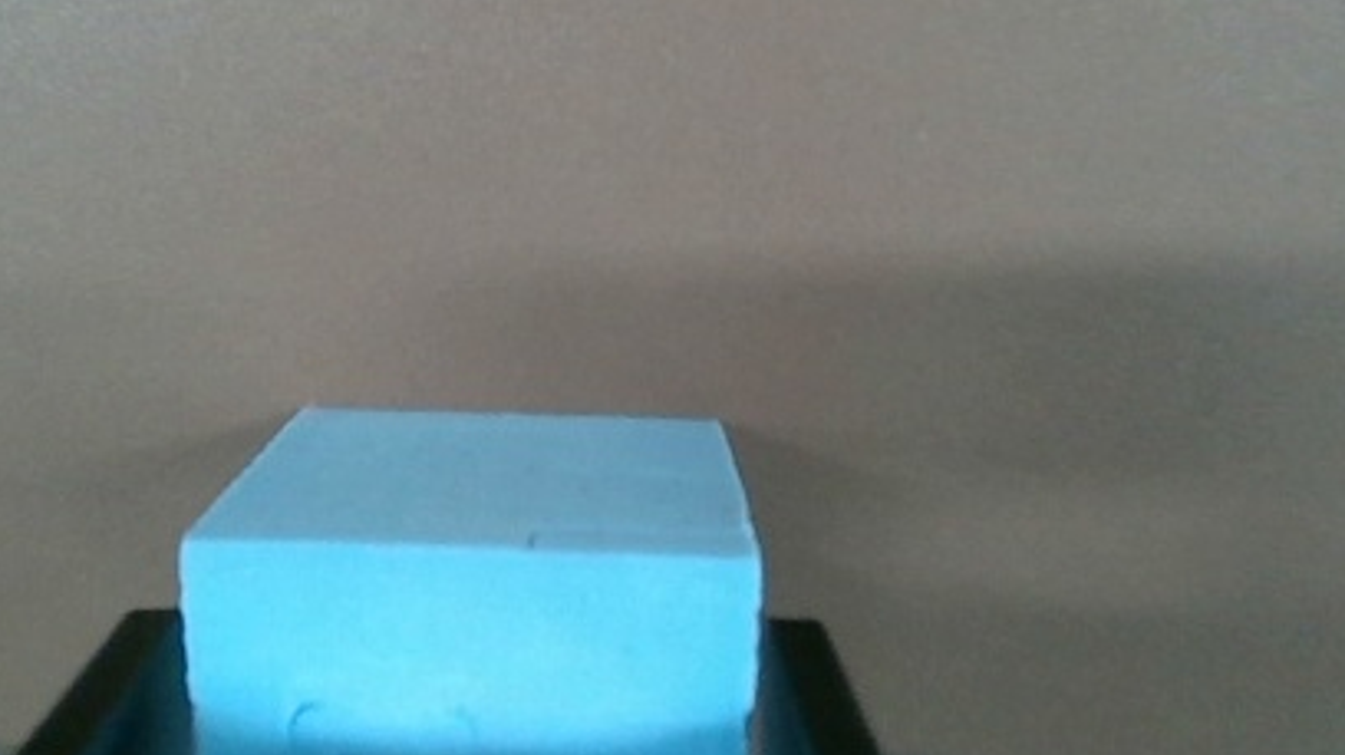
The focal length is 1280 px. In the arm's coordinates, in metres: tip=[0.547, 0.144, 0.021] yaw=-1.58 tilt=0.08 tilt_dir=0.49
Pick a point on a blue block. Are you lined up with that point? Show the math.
Blue block: at (469, 647)
Spot straight below the gripper: (484, 670)
Offset right in the picture ~ 0.002 m
Offset up in the picture ~ 0.015 m
Picture right, in the arm's axes = (cos(yaw), sin(yaw)) = (cos(-1.58), sin(-1.58)) = (-0.009, -1.000)
Picture up, in the arm's axes = (-sin(yaw), cos(yaw)) = (1.000, -0.009)
Move = offset right * picture right + offset up * picture up = 0.002 * (-0.009, -1.000) + 0.015 * (1.000, -0.009) = (0.015, -0.002) m
Target = tip + move = (0.547, 0.144) + (0.015, -0.002) = (0.562, 0.142) m
Distance to move = sqrt(0.015**2 + (-0.002)**2) = 0.015 m
Lined up (within 0.02 m)? 0.015 < 0.02, so yes
